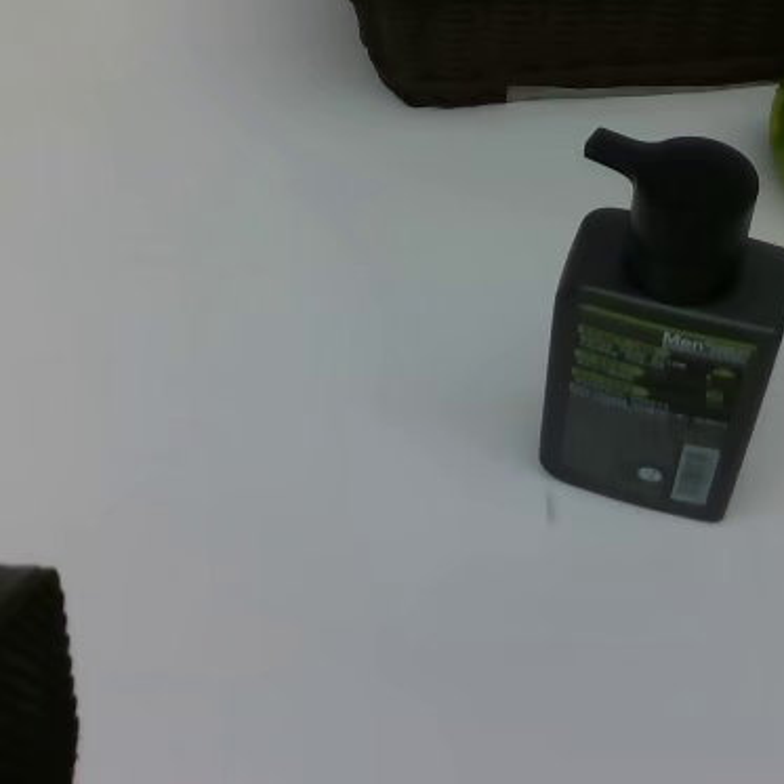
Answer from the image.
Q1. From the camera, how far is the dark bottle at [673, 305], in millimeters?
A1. Looks like 347 mm.

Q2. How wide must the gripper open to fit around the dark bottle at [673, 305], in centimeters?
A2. I'd estimate 6.1 cm.

